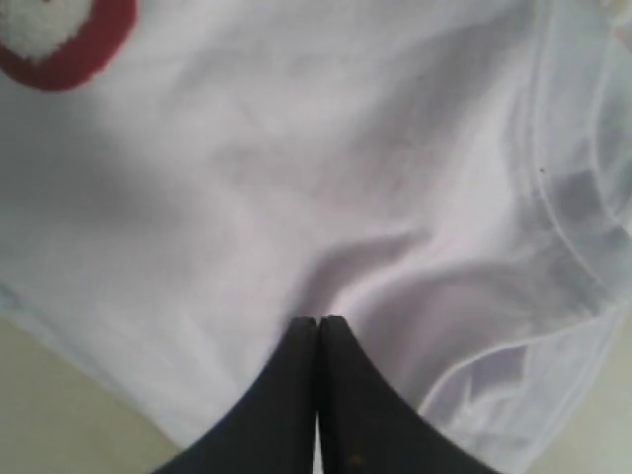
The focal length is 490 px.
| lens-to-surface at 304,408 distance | 3 inches. |
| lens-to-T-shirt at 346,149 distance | 7 inches. |
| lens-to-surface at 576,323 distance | 8 inches. |
